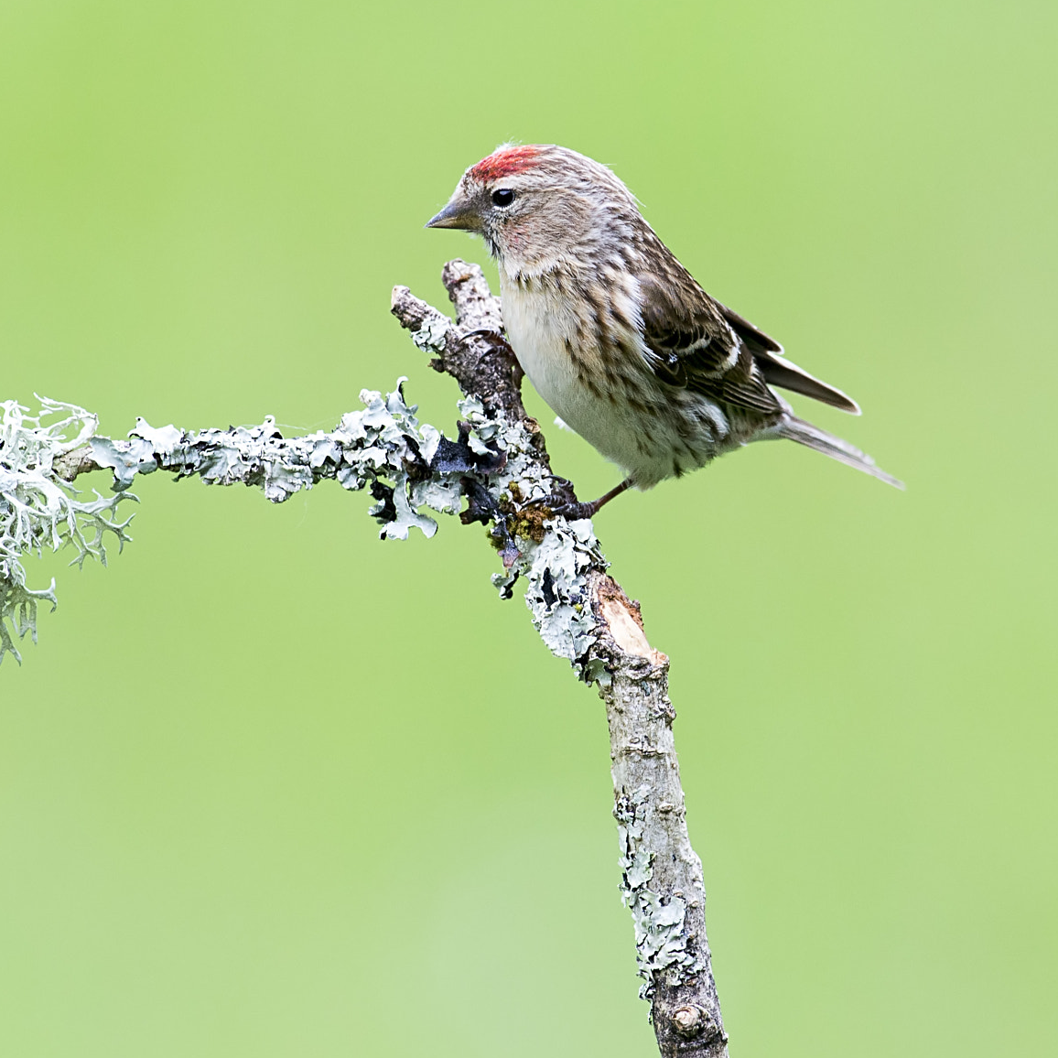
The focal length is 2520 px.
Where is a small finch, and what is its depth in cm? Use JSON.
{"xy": [628, 326], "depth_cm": 45.4}
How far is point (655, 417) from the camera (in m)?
0.455
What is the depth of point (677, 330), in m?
0.463
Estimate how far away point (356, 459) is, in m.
0.352
